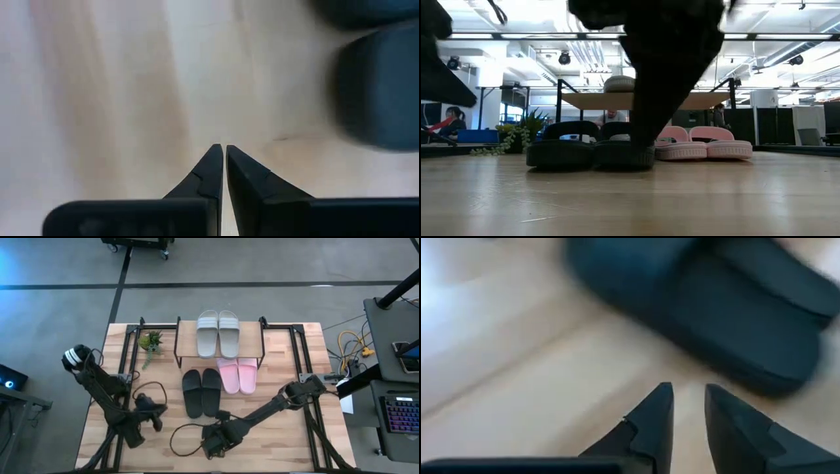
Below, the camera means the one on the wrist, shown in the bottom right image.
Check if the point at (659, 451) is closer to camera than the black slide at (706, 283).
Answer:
yep
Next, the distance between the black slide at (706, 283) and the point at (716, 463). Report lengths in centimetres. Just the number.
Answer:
17.5
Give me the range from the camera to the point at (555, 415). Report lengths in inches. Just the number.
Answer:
7.2
